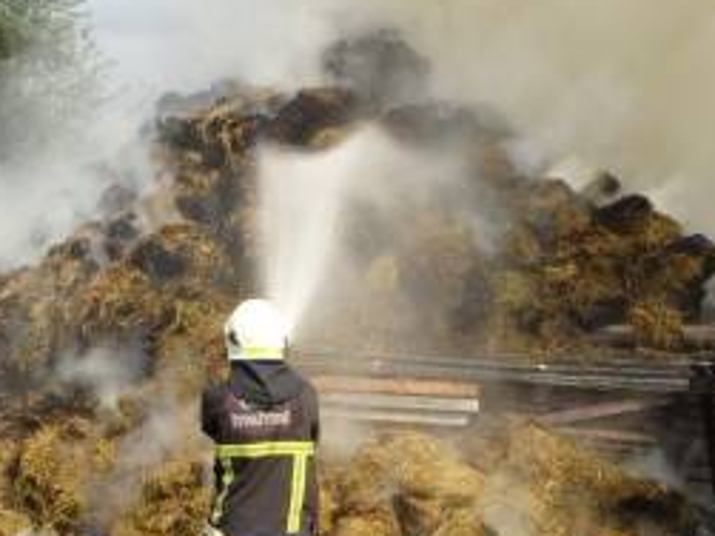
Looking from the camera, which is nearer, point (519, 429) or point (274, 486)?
point (274, 486)

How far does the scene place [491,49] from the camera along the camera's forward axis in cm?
1564

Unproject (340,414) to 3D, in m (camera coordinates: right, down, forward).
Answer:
(-0.13, 1.10, 10.60)

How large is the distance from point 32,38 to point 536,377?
86.8 feet

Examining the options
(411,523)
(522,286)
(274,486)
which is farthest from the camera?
(522,286)

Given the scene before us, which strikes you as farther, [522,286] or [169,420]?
[522,286]

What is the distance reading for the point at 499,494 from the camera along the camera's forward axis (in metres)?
9.86

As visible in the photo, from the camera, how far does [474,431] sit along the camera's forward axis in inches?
416

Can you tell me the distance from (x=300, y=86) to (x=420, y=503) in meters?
6.00

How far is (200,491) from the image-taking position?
9.90 m

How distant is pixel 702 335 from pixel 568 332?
1174 mm

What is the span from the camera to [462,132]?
551 inches

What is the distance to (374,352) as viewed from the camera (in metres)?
11.8

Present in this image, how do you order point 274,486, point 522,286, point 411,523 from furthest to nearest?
point 522,286 → point 411,523 → point 274,486

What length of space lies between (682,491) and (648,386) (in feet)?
2.50

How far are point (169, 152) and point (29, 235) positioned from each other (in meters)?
2.48

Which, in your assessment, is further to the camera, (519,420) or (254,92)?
(254,92)

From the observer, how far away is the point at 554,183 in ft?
45.0

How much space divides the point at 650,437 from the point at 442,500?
5.66 feet

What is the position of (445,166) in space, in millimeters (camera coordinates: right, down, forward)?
(833, -975, 13883)

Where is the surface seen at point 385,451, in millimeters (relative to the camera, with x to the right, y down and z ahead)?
(194, 1298, 10041)

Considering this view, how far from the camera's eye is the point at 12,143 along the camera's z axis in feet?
104

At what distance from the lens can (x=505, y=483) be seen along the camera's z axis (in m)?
9.98
